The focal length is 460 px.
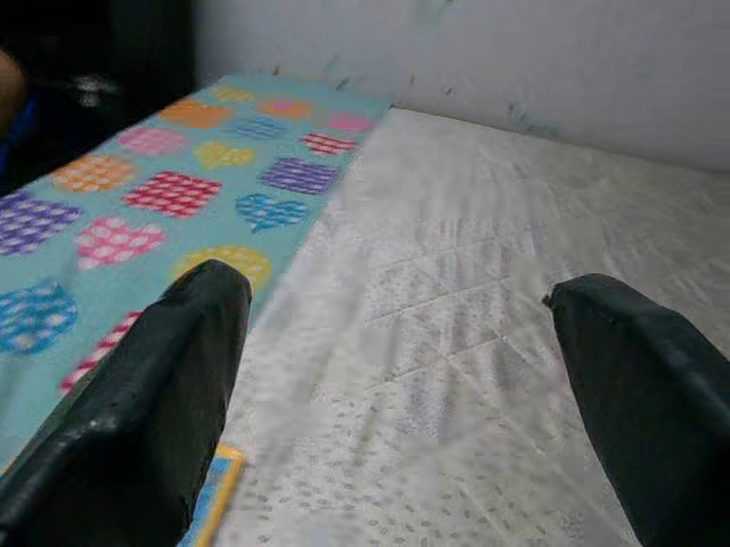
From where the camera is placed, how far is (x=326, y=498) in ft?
1.375

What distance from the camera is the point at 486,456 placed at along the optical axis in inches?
18.70

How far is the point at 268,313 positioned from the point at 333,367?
0.122 meters

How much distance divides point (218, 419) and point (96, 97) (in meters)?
1.392

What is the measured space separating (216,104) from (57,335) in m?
0.813

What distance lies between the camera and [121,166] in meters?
0.875

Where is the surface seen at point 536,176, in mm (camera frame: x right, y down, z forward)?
(410, -223, 1113)

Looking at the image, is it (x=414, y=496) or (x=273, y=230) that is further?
(x=273, y=230)

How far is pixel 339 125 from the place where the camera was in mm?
1194

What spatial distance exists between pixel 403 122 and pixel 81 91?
84.9cm

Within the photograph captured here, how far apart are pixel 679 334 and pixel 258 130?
1.115m

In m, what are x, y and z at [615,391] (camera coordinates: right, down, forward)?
(0.043, 0.021, 0.080)

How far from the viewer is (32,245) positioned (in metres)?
0.658

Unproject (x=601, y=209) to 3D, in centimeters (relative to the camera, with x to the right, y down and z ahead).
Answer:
(51.5, -13.0, 101.1)

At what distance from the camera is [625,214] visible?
1.006 m

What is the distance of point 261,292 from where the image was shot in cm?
63.8

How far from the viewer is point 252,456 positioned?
1.457ft

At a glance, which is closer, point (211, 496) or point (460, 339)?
point (211, 496)

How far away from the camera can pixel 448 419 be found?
0.506 m

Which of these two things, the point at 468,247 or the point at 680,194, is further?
the point at 680,194

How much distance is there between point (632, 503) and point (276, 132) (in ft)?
3.642

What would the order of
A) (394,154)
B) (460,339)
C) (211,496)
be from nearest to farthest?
(211,496), (460,339), (394,154)

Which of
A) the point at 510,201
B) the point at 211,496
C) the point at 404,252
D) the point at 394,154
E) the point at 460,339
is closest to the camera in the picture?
the point at 211,496
